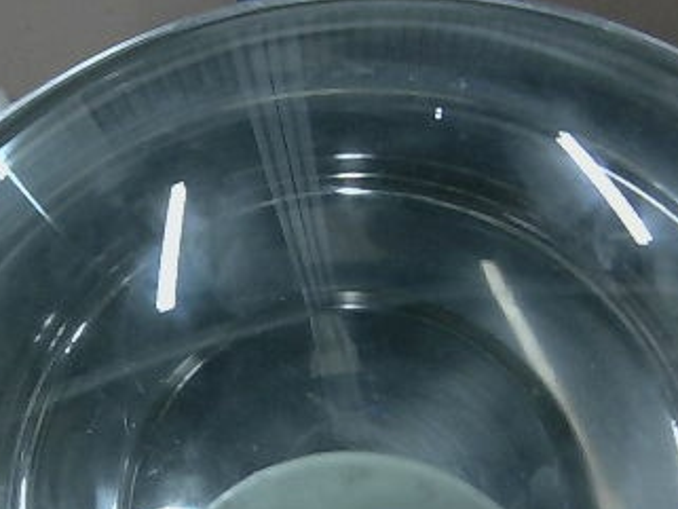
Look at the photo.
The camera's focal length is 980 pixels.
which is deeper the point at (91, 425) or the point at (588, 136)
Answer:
the point at (91, 425)
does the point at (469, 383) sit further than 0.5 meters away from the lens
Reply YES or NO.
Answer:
NO
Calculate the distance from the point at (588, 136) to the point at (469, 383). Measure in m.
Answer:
0.091 meters
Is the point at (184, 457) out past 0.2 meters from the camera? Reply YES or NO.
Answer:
YES
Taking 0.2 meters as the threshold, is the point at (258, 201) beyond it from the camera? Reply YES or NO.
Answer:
YES
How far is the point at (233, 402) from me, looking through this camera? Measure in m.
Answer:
0.280 meters
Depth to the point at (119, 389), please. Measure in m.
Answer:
0.265 meters
